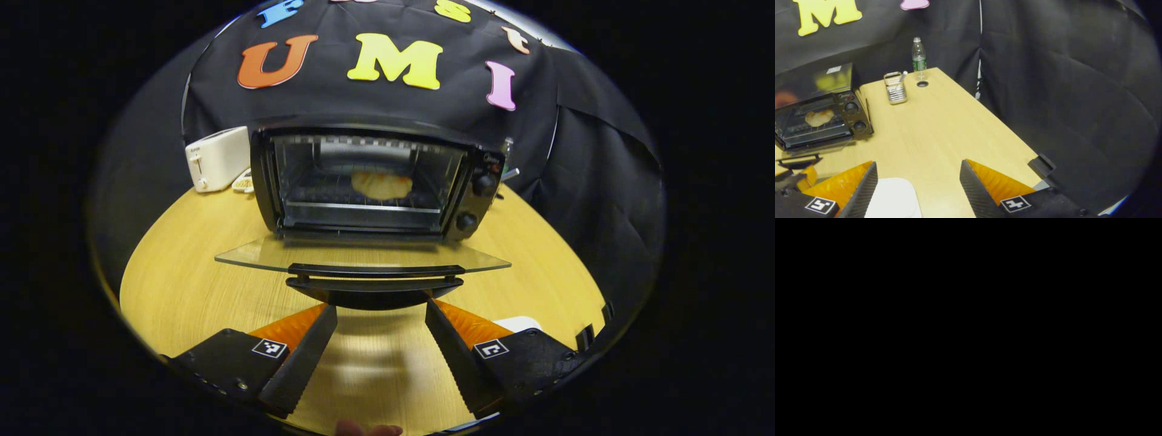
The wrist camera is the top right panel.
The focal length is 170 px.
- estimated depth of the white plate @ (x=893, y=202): 28.7 centimetres
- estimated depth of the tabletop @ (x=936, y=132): 49.2 centimetres
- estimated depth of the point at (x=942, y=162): 40.7 centimetres
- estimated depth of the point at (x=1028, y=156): 43.8 centimetres
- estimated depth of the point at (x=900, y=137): 45.5 centimetres
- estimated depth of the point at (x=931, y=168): 38.5 centimetres
